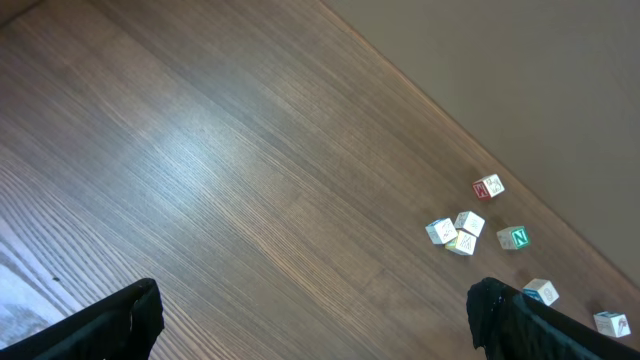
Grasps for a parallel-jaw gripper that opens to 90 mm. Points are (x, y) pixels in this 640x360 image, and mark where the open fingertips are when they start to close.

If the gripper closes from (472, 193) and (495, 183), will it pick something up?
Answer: Yes

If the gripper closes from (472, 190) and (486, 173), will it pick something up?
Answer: Yes

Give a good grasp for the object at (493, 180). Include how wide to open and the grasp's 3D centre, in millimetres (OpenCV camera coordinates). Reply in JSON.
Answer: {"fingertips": [[469, 177], [497, 198]], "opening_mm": 60, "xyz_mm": [275, 12, 549]}

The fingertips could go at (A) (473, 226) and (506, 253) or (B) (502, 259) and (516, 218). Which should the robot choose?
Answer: B

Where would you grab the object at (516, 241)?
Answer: [[502, 216], [516, 259]]

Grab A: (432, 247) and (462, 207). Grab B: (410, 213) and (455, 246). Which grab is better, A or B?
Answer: A

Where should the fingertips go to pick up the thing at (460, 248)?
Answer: [[447, 216], [456, 262]]

